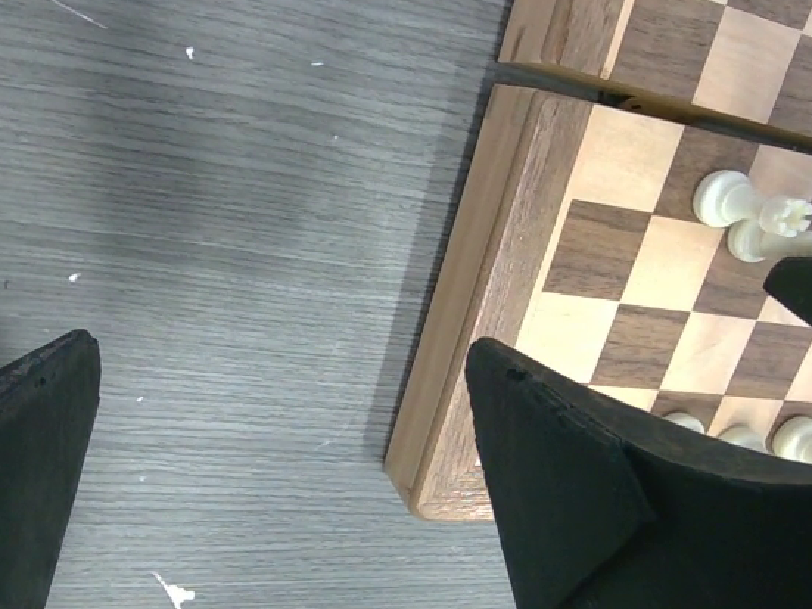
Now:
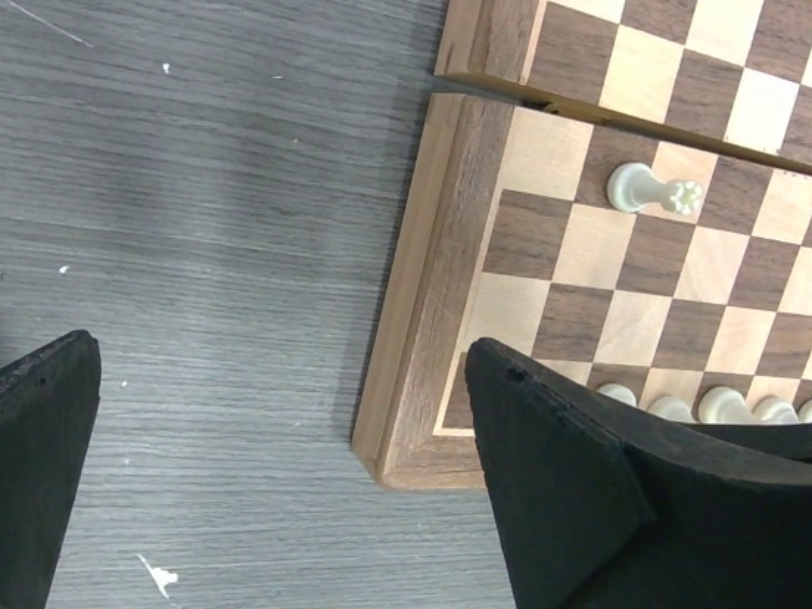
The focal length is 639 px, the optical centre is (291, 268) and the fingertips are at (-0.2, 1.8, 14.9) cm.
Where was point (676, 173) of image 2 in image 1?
[776, 182]
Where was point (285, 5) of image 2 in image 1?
out of view
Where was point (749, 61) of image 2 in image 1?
out of view
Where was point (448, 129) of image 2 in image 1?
[513, 127]
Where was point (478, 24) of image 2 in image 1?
[556, 6]
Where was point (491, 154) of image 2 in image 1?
[561, 158]
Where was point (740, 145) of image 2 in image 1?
out of view
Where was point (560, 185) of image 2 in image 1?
[640, 194]
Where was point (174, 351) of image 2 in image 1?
[194, 366]
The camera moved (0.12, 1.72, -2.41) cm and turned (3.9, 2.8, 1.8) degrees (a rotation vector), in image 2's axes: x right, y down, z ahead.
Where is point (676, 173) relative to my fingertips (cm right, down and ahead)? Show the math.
Same point in image 1: (776, 182)
Lens distortion: small
Without the rotation = (776, 182) rotated by (-3.9, -2.8, -1.8) degrees = (723, 214)
Disparity in x = 723 - 676 = 47 px
Pixels from centre = 723 - 291 = 432 px
Depth = (focal length · move right - pixels from centre · move ahead) / disparity = (639 · 0.12 - 432 · (-2.41)) / 47 = (76.68 - (-1041.12)) / 47 = 1117.8 / 47 = 23.8 cm
Right of the camera ≈ 14.5 cm
Down from the camera ≈ -3.6 cm
Offset = (right, down, depth) - fingertips = (14.5, -3.6, 23.8) - (-0.2, 1.8, 14.9) = (14.7, -5.4, 8.9) cm
Between the fingers? no
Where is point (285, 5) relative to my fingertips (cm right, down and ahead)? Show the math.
Same point in image 1: out of view, so can't triangulate
Depth ≈ 20.8 cm
Right of the camera = (x - centre x) · depth / focal length = (285 - 291) · 20.8 / 639 = -0.2 cm
Down from the camera = (y - centre y) · depth / focal length = (5 - 268) · 20.8 / 639 = -8.6 cm
Offset = (right, down, depth) - fingertips = (-0.2, -8.6, 20.8) - (-0.2, 1.8, 14.9) = (0.0, -10.4, 5.9) cm
Between the fingers? no
